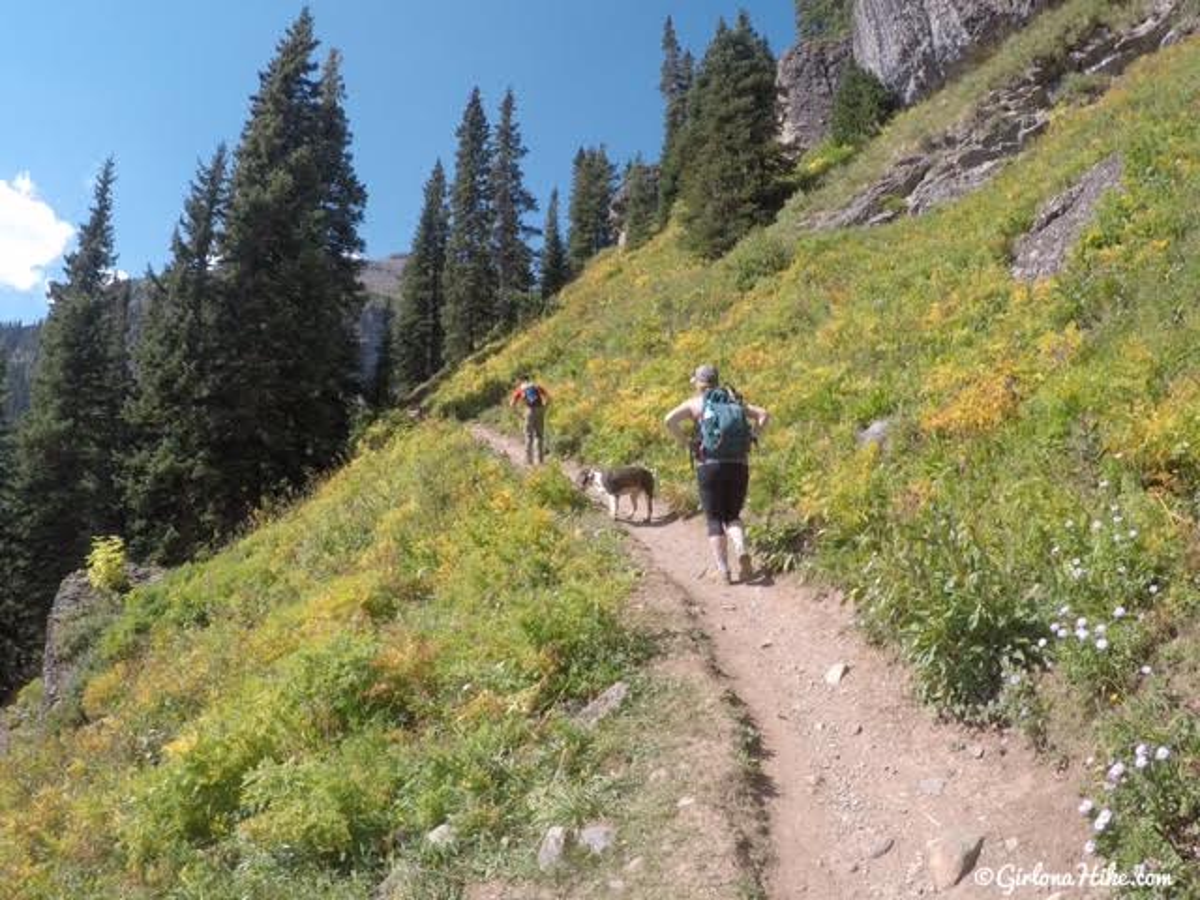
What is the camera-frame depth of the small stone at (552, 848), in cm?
534.4
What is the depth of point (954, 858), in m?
4.641
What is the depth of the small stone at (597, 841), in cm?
532.8
